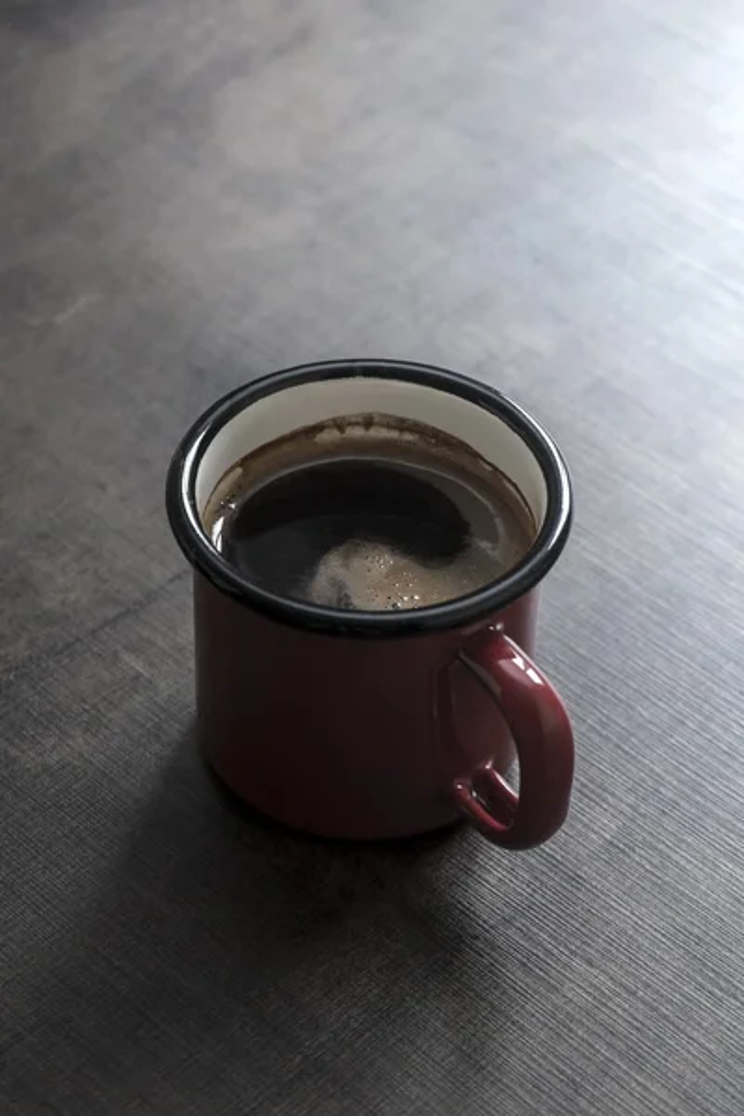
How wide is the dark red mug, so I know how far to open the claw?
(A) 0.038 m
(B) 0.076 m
B
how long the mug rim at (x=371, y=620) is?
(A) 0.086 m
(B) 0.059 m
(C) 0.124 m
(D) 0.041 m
A
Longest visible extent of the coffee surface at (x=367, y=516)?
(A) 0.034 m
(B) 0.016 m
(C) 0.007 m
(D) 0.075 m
D
